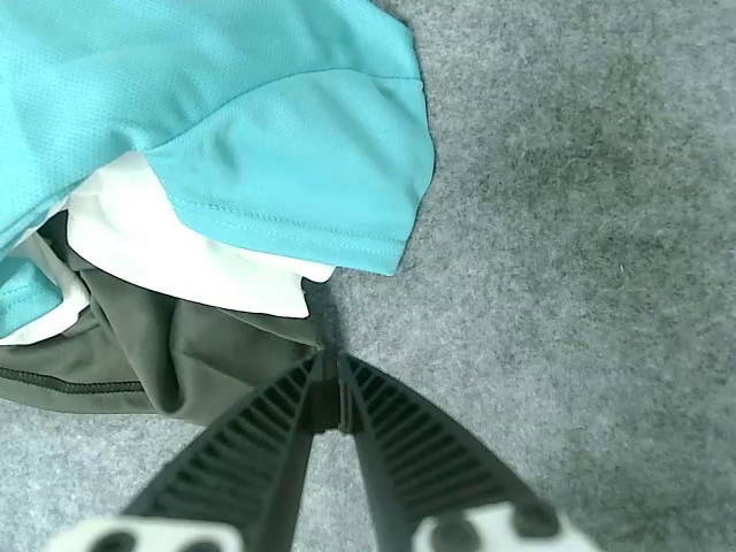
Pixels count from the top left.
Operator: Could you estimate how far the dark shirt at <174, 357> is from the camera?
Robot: I'd estimate 23.2 cm.
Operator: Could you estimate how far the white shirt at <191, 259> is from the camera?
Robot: I'd estimate 21.9 cm.
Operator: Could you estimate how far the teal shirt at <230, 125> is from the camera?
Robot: I'd estimate 18.5 cm.
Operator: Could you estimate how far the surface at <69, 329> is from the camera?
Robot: I'd estimate 25.3 cm.
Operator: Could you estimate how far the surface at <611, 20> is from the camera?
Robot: I'd estimate 23.8 cm.
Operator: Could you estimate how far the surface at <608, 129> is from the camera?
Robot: I'd estimate 24.0 cm.
